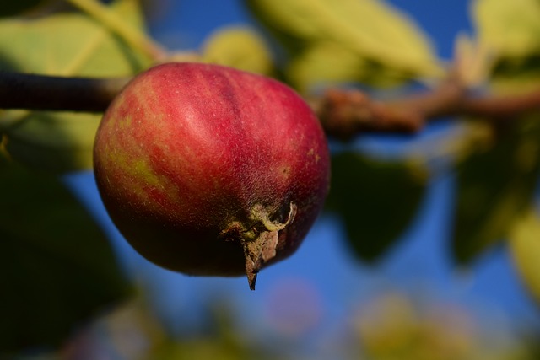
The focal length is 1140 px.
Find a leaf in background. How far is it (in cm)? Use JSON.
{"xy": [375, 200], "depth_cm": 33.1}
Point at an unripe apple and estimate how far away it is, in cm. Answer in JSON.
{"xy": [210, 168], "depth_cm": 18.6}
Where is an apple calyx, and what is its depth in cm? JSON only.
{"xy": [259, 238], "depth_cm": 19.2}
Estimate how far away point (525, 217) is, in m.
0.334
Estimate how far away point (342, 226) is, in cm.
33.5
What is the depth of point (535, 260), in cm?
32.7
